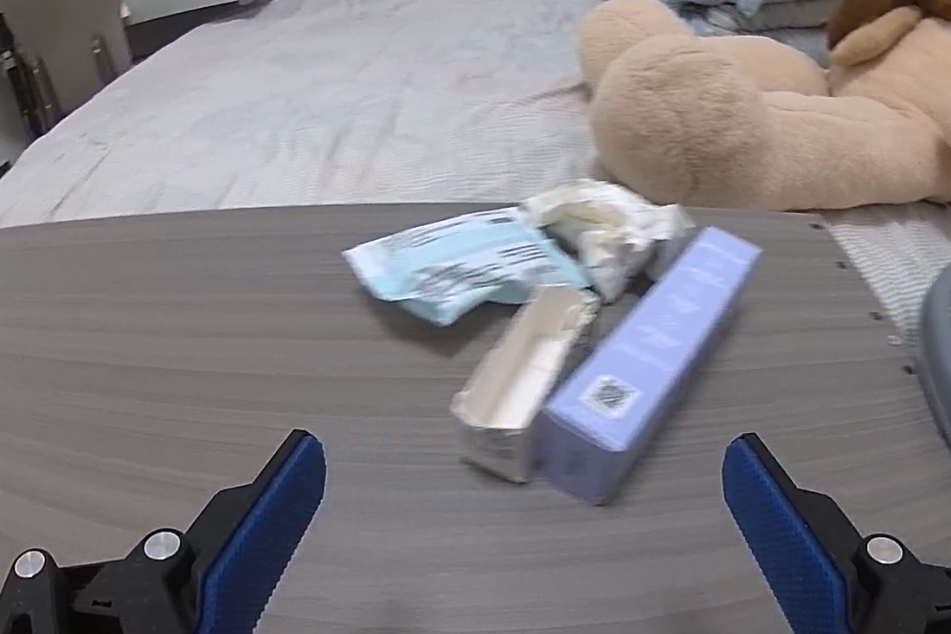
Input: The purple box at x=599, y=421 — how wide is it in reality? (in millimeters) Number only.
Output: 34
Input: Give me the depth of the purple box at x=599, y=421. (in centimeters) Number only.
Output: 17.7
